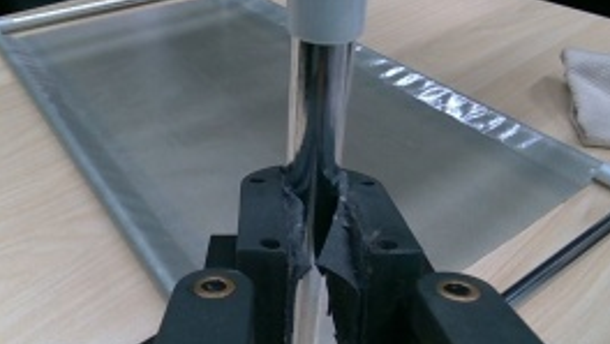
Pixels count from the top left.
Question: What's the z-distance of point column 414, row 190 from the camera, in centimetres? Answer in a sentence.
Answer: The camera is separated from point column 414, row 190 by 31.2 centimetres.

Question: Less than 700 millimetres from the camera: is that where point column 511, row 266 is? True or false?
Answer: true

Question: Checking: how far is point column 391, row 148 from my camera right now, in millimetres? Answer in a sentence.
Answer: In this image, the depth of point column 391, row 148 is roughly 344 millimetres.

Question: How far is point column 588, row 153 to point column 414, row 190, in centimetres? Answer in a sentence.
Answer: The distance from point column 588, row 153 to point column 414, row 190 is 13.4 centimetres.

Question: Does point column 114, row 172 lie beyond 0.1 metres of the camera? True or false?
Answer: true

